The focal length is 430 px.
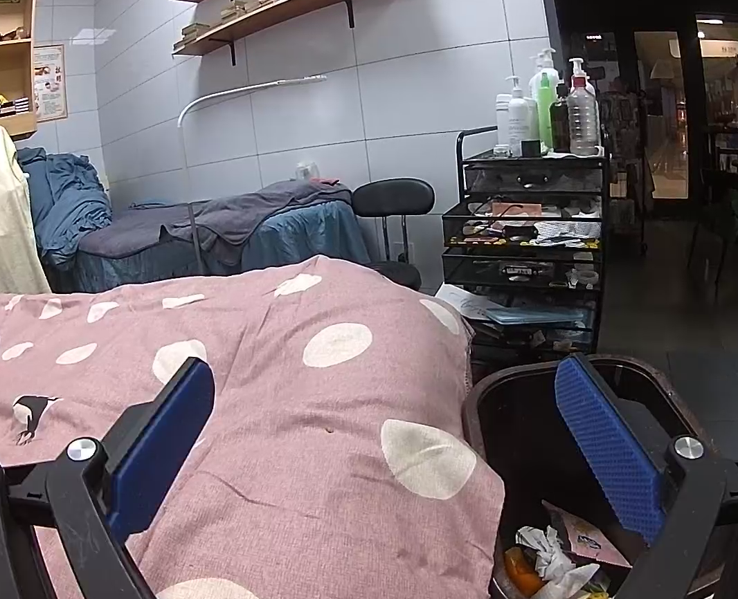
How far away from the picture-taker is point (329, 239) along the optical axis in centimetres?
139.7

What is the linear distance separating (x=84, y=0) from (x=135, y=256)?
2675mm

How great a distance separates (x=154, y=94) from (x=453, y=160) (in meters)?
1.909

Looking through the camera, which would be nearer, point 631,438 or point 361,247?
point 631,438

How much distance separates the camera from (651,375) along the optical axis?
14.55 inches

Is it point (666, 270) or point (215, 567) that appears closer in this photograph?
point (215, 567)

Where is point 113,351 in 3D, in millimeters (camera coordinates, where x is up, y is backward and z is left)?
(-78, -487, 335)

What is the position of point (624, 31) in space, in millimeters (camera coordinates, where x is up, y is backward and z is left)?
(2462, -2905, -2437)

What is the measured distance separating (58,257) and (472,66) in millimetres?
2000

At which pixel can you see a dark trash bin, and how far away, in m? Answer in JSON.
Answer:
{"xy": [557, 521], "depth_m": 0.448}

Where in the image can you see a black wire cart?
(529, 238)

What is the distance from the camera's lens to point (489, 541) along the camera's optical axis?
23.3cm

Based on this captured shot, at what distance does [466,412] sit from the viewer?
1.263ft

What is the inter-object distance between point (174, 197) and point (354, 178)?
131.9cm

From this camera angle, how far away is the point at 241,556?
18.9 cm

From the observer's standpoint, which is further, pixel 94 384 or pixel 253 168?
pixel 253 168

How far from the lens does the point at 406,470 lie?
259 millimetres

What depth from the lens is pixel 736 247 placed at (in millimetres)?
2282

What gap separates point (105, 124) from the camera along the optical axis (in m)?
2.565
